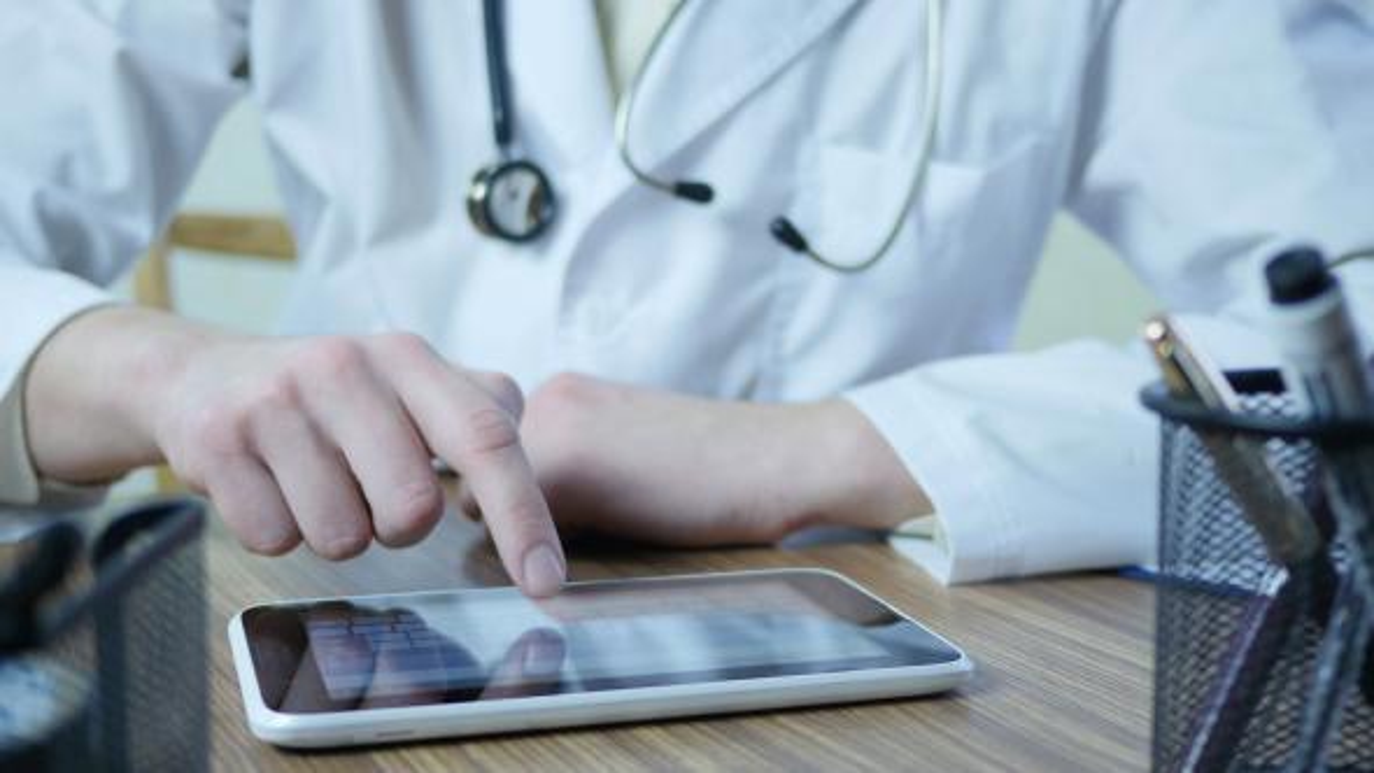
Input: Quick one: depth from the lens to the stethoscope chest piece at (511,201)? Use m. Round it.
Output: 0.93 meters.
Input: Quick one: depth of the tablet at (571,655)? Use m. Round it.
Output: 0.58 meters.
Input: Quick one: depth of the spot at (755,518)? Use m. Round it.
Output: 0.76 meters.
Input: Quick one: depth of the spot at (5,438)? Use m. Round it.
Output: 0.78 meters.
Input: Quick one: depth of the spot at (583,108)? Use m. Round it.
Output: 0.93 meters.
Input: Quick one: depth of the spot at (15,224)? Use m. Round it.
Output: 0.90 meters.
